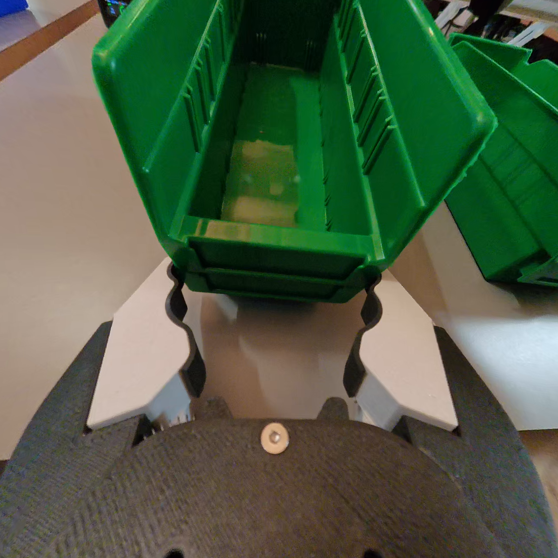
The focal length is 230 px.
Q1. Estimate the camera's range to the beige bench @ (x=60, y=196).
A1. roughly 19.1 cm

Q2. Tell which is farther away: the surface at (x=37, y=275) or the nested green bins @ (x=271, y=145).
A2. the nested green bins @ (x=271, y=145)

Q3. Find the depth of the surface at (x=30, y=286).
A3. roughly 14.9 cm

Q4. Is the surface at (x=288, y=306) less than 40 cm away from where the picture was taken? True or false?
A4. true

